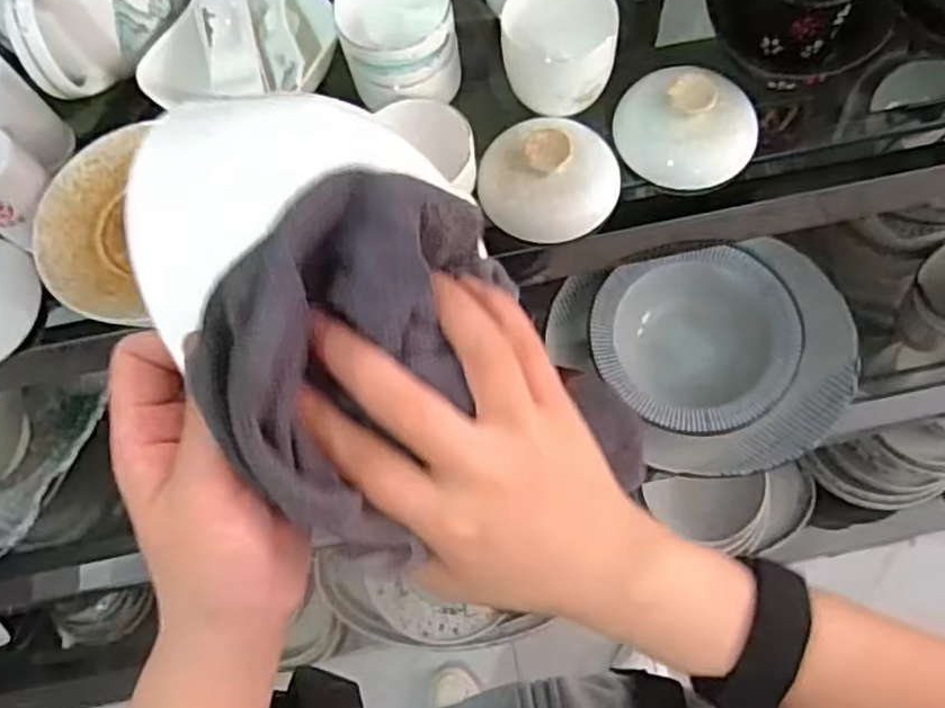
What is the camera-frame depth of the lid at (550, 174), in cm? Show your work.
Opposite edges: (478, 179), (622, 179)
Physical span across the view ≈ 9.4 cm
Span in pixels = 622 − 478 = 144 px
Focal length ≈ 750 px
Distance = focal length × physical span ÷ span in pixels = 750 × 9.4 ÷ 144 = 49.0 cm
